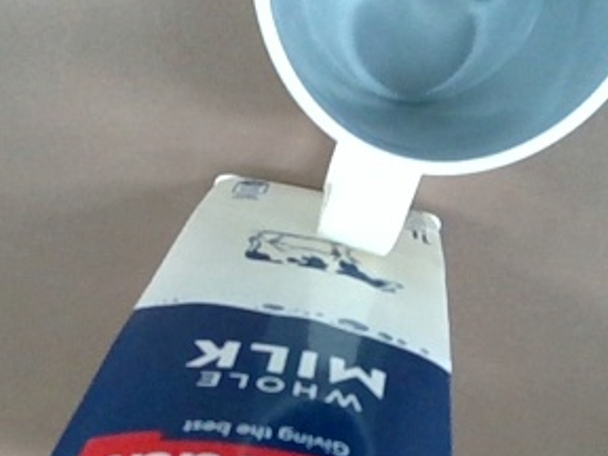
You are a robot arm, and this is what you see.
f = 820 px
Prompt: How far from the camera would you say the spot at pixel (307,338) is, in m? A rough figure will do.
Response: approx. 0.14 meters

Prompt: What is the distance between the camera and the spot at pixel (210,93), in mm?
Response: approx. 269 millimeters

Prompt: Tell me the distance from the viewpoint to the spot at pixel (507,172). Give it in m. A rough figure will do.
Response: approx. 0.27 meters

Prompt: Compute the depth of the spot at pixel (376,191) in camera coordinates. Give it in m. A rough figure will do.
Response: approx. 0.19 meters

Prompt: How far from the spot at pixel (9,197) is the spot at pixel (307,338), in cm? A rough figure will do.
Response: approx. 17 centimeters

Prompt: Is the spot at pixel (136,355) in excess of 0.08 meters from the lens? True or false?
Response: true

